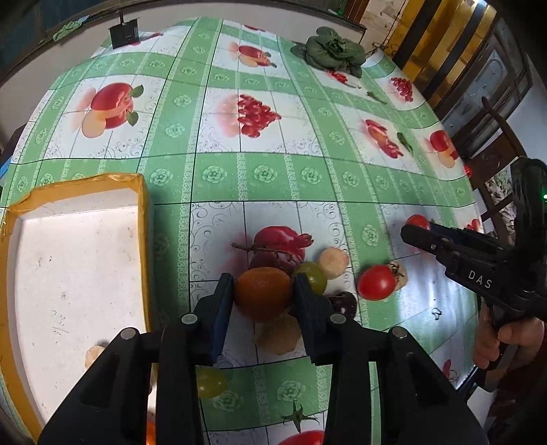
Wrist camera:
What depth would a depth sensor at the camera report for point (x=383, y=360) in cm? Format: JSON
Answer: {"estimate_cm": 6.1}
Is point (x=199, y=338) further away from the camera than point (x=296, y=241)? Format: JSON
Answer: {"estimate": false}
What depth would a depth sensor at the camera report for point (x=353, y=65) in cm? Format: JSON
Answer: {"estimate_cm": 36.3}
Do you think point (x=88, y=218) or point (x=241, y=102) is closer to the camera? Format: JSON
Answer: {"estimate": "point (x=88, y=218)"}
